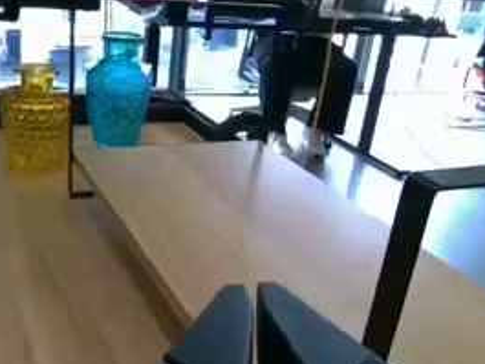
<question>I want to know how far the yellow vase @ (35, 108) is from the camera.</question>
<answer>0.589 meters</answer>
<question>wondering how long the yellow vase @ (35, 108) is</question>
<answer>0.112 meters</answer>
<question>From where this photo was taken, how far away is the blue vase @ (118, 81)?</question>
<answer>0.635 meters</answer>
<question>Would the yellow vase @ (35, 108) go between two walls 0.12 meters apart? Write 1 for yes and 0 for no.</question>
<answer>1</answer>
